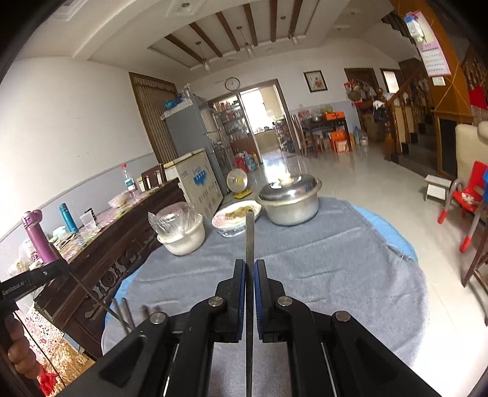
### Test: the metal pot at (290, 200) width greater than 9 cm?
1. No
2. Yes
2

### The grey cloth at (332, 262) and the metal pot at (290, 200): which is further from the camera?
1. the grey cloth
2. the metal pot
2

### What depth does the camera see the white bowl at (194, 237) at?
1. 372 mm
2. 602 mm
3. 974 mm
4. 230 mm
2

